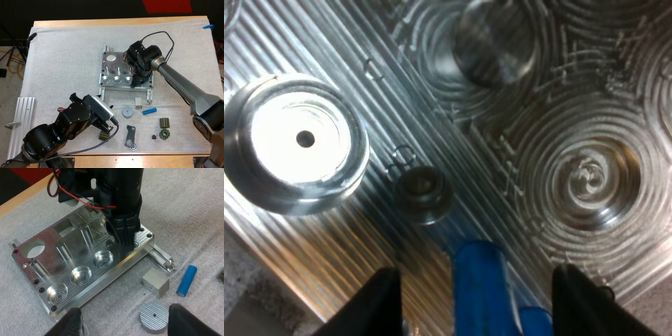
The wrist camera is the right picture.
What's the camera's distance to the blue cylinder located at <480, 273> in inches?
4.8 inches
Please report the distance between the lens and the empty pocket located at <587, 182>. (in inches)
5.4 inches
Estimate how far from the lens the grooved plate located at <330, 246> is. (in inches)
5.1 inches
Determine the distance from the grooved plate located at <330, 246> to the point at <454, 58>. (in inches)
2.6 inches
please estimate depth for the point at <507, 104>
(in inches)
5.0 inches
The empty pocket located at <587, 182> to the blue cylinder located at <480, 273>, how far in inches?
1.9 inches
